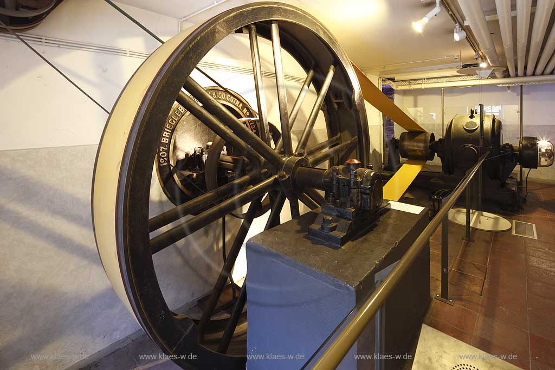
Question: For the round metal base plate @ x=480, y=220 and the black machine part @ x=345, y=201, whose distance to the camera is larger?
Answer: That would be the round metal base plate.

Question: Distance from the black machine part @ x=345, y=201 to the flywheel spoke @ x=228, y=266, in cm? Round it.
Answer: approx 76 centimeters

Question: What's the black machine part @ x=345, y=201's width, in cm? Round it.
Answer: roughly 43 centimeters

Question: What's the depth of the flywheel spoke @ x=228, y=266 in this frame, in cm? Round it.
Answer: Roughly 197 centimeters from the viewpoint.

